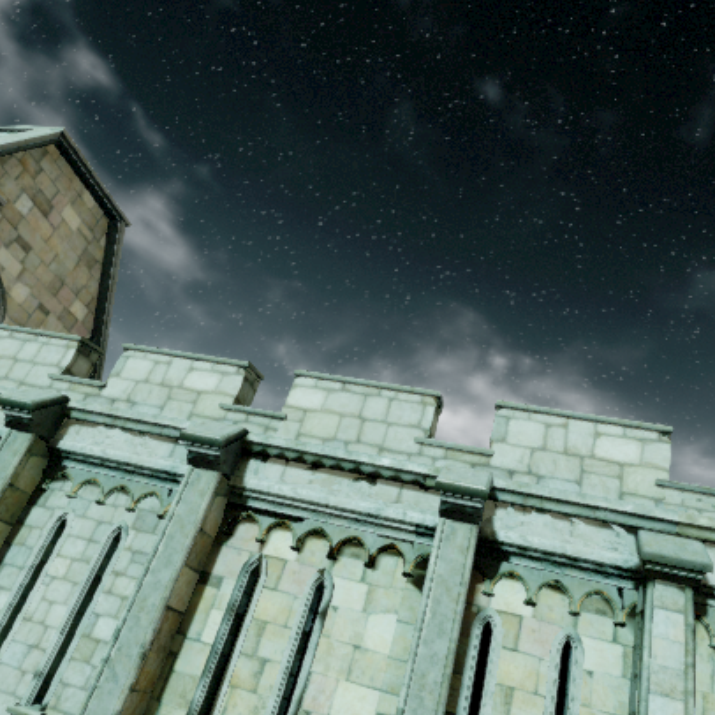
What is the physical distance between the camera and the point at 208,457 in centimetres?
797

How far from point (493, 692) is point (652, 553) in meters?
2.48

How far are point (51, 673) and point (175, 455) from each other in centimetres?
325

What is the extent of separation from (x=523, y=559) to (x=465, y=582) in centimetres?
99

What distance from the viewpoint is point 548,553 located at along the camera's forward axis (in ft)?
22.3

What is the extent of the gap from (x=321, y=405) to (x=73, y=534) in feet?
13.5

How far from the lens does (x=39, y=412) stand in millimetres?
8985

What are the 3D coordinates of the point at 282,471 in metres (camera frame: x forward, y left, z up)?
(8.17, 1.05, -1.70)

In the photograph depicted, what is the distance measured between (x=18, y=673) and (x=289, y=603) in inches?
146

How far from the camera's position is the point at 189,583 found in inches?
297

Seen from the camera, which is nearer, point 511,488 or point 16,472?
point 511,488

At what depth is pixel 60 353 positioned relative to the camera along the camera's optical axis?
10.3 meters

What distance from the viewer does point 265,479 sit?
8144mm

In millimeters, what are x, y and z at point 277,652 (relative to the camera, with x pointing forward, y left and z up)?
(6997, 1001, -3802)

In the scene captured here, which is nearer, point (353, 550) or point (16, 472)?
point (353, 550)

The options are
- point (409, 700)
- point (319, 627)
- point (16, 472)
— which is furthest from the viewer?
point (16, 472)

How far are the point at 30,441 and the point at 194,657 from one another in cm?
422

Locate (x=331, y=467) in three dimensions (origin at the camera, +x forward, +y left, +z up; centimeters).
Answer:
(796, 33, -161)

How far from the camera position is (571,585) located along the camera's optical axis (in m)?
6.69

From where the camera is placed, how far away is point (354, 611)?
7088 millimetres

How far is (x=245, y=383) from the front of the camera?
9.37 meters

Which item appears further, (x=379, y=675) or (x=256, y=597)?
(x=256, y=597)

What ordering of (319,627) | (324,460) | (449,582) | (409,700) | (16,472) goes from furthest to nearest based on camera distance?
(16,472), (324,460), (319,627), (449,582), (409,700)
